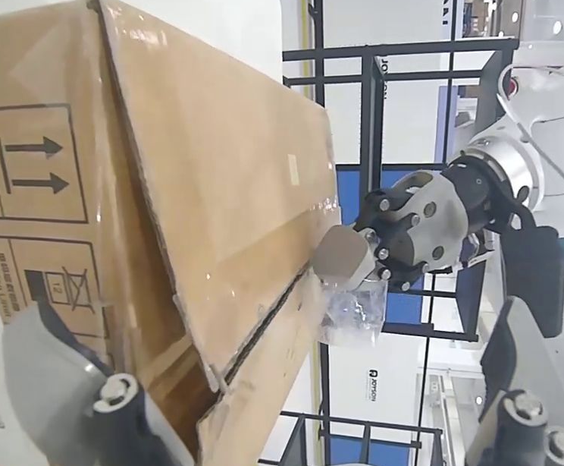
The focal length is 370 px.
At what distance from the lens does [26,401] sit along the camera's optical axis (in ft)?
0.246

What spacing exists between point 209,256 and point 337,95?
309.8cm

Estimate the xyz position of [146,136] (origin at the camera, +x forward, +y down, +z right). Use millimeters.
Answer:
(110, -27, -37)

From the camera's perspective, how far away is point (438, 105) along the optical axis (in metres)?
2.872

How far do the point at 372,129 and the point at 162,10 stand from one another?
2.581ft

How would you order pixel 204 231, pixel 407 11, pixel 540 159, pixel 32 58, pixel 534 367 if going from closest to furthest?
pixel 534 367 → pixel 32 58 → pixel 204 231 → pixel 540 159 → pixel 407 11

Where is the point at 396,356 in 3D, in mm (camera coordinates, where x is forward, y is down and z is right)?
(3293, 1179, 1101)

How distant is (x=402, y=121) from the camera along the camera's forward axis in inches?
116.54

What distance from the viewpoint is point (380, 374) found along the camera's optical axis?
337.6 centimetres

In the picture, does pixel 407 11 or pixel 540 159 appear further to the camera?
pixel 407 11

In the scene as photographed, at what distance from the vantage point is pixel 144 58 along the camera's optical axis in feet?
0.372

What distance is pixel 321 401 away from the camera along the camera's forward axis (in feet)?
11.906

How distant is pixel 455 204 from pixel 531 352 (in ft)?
0.627

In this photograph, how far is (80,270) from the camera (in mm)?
119

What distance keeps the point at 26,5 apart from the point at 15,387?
27.2 centimetres

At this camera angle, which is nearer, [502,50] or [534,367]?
[534,367]

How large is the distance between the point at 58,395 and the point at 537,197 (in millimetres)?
323

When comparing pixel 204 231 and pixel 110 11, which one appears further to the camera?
pixel 204 231

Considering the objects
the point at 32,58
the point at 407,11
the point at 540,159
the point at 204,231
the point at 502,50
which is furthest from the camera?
the point at 407,11

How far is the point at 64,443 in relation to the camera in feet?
0.240

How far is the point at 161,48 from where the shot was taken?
0.121 metres

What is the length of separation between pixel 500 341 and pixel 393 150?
314.4cm

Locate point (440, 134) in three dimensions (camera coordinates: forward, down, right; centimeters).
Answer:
(294.0, -80.4, 128.7)
